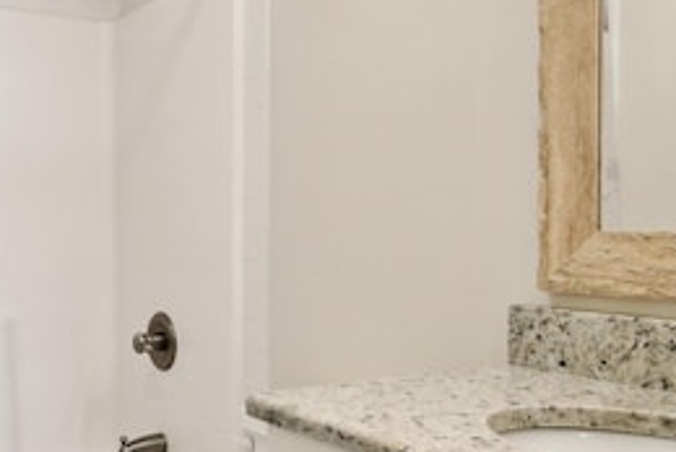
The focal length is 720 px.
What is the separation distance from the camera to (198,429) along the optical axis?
1.88 m

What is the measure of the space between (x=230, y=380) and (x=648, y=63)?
1120 millimetres

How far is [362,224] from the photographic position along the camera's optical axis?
152cm

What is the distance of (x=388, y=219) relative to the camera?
4.82ft

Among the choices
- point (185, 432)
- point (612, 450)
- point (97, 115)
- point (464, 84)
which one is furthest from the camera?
point (97, 115)

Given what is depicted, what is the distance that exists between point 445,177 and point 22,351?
4.84 ft

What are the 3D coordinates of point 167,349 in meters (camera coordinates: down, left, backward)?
(0.35, 0.49, -1.99)

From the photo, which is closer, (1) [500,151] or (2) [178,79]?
(1) [500,151]

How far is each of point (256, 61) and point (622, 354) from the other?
106 cm

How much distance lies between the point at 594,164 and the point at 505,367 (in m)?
0.33

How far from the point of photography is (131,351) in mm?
2247

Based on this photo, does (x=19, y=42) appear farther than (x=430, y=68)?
Yes

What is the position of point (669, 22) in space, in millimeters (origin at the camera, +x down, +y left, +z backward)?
(-276, -428, -1140)

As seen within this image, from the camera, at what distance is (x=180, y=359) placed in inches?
76.9

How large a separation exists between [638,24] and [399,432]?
71cm

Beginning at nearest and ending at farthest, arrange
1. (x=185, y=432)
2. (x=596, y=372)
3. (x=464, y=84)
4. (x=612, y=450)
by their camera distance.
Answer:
(x=612, y=450)
(x=596, y=372)
(x=464, y=84)
(x=185, y=432)

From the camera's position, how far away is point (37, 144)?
85.2 inches

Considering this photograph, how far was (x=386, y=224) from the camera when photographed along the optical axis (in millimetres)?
1474

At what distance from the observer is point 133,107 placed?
220cm

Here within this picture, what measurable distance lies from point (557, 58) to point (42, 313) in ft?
5.49

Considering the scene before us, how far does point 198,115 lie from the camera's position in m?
1.92

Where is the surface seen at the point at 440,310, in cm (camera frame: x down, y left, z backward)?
(15, -17, -138)

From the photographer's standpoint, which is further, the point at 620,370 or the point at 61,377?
the point at 61,377
